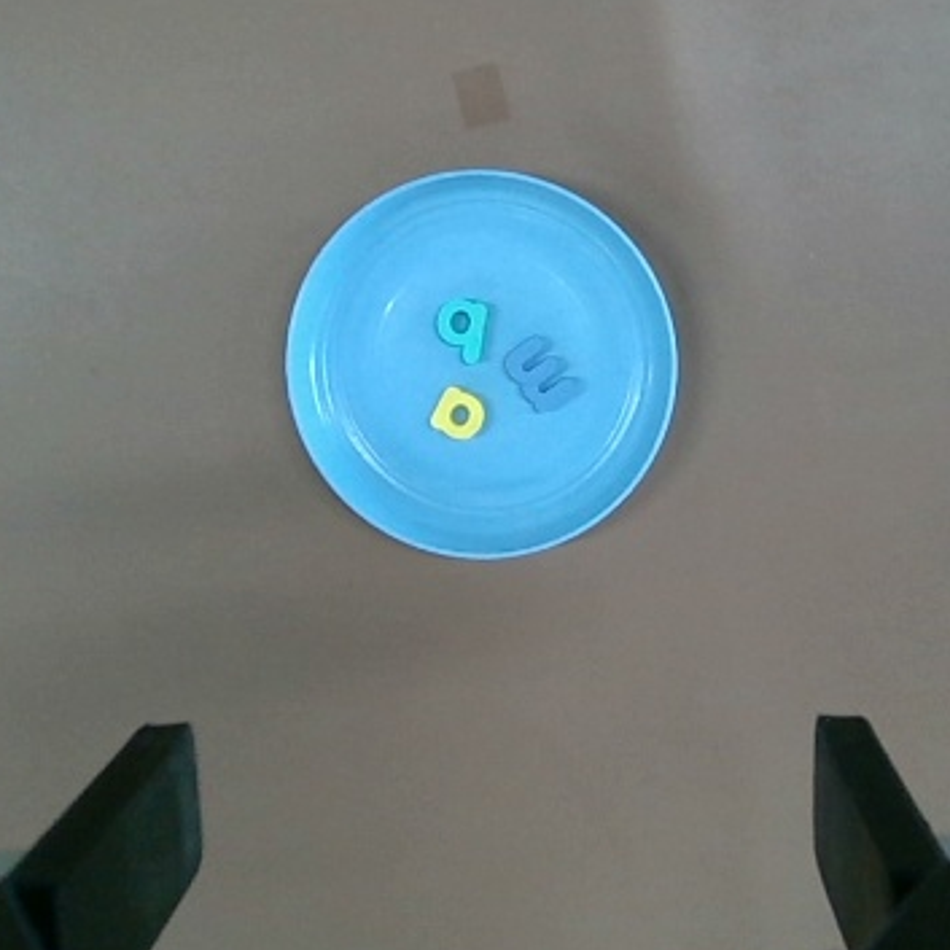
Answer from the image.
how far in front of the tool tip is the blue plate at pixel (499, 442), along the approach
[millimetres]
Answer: approximately 385 mm
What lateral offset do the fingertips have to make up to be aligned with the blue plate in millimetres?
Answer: 31 mm to the left
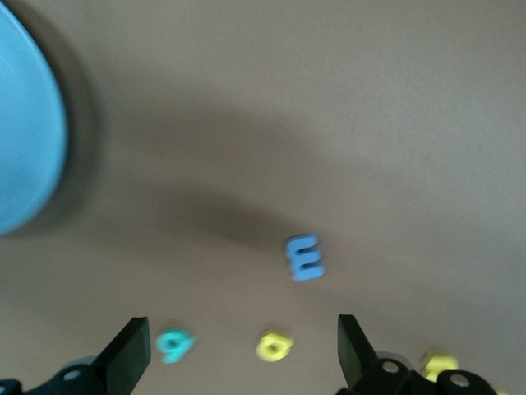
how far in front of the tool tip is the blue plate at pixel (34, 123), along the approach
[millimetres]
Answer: approximately 90 mm
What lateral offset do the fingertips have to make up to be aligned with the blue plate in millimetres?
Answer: 169 mm to the left
